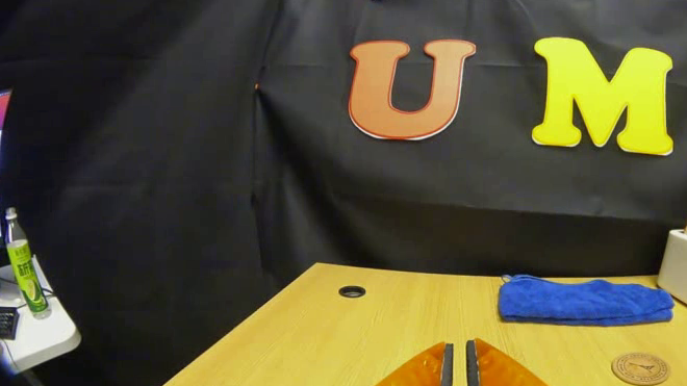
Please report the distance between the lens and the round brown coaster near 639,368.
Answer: approximately 24.2 centimeters
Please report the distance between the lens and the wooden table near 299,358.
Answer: approximately 39.7 centimeters
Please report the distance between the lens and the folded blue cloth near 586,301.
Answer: approximately 42.9 centimeters
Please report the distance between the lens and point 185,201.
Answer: approximately 71.1 centimeters
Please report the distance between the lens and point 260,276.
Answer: approximately 87.5 centimeters
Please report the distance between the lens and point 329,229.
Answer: approximately 82.5 centimeters
